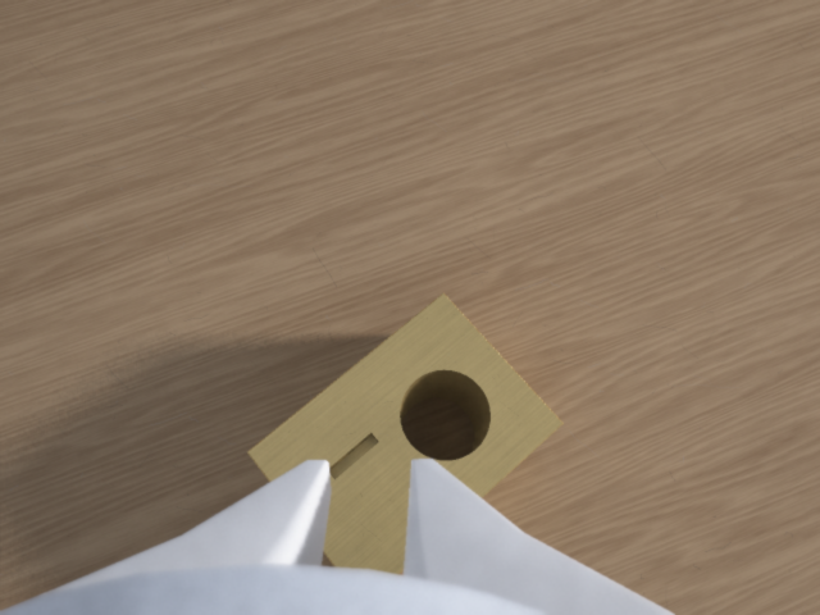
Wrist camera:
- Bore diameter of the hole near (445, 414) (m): 0.03
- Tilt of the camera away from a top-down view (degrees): 19
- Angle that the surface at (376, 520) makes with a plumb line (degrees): 90
